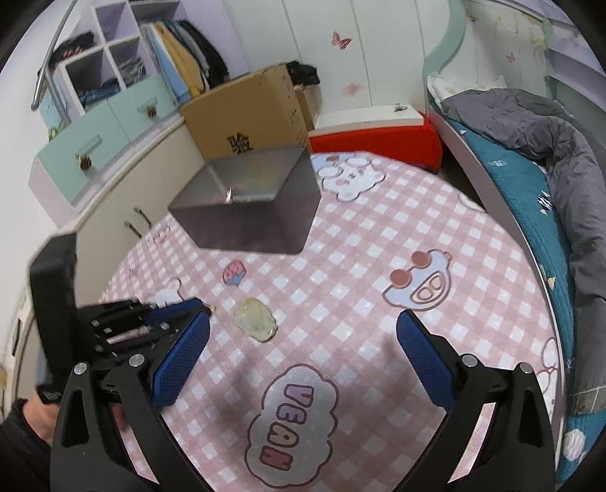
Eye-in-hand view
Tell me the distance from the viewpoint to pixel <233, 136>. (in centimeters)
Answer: About 89.8cm.
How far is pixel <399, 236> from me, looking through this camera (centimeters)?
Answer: About 19.9cm.
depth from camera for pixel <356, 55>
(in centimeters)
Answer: About 104.0cm.
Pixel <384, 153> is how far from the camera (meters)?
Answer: About 1.206m.
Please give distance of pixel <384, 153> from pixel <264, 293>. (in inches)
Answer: About 49.7in.
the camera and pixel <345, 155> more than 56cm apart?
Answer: No.
